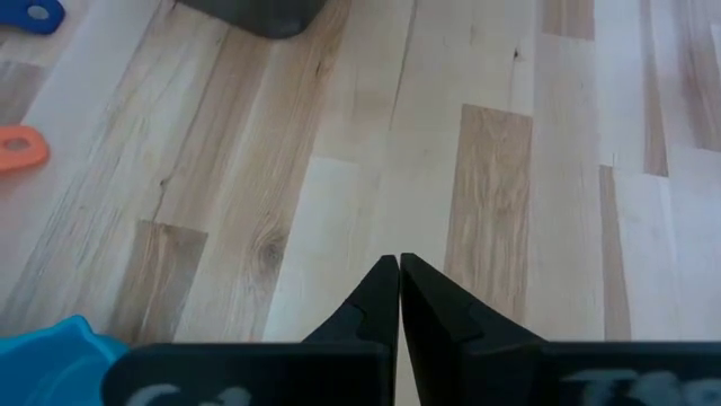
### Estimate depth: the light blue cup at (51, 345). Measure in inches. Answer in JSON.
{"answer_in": 6.1}

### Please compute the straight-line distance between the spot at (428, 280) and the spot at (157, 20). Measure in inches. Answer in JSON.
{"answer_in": 10.6}

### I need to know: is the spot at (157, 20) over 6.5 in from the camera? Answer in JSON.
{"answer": true}

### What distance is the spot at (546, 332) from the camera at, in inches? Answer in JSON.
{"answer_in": 7.5}

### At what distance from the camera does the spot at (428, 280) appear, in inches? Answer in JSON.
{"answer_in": 3.3}

